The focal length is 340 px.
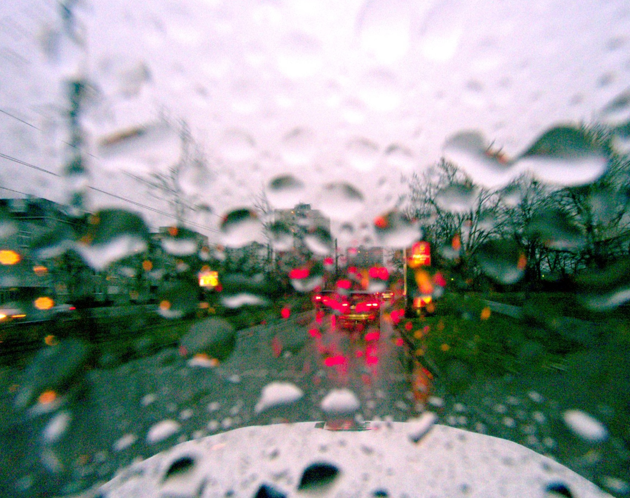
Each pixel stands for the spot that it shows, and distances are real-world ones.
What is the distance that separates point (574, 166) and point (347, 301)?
33.2ft

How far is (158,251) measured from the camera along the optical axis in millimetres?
81974

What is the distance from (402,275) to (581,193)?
14875mm

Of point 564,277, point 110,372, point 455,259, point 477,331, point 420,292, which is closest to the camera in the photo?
point 110,372

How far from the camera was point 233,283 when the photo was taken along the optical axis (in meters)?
74.3

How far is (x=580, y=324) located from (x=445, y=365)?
822cm

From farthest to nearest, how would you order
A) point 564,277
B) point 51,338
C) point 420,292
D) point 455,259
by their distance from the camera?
point 564,277, point 455,259, point 420,292, point 51,338

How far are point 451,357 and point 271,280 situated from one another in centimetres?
1693

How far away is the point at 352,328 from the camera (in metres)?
12.9

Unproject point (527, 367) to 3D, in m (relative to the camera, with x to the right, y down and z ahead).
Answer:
(3.95, 2.17, 5.89)

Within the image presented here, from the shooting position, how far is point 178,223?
13277mm

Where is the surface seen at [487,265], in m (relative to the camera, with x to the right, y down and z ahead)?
(17.94, 1.70, 34.42)

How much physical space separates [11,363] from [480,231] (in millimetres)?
20856

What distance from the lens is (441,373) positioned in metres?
6.19

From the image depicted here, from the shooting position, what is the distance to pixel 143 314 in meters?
24.3

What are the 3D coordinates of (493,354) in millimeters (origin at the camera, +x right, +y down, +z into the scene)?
(3885, 2242, 6955)

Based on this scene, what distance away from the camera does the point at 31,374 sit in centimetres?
698

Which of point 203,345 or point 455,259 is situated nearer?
point 203,345

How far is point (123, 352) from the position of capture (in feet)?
28.0

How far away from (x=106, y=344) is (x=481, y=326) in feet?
39.0

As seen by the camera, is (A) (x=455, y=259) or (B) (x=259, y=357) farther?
(A) (x=455, y=259)

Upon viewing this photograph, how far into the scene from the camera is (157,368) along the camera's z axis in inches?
277
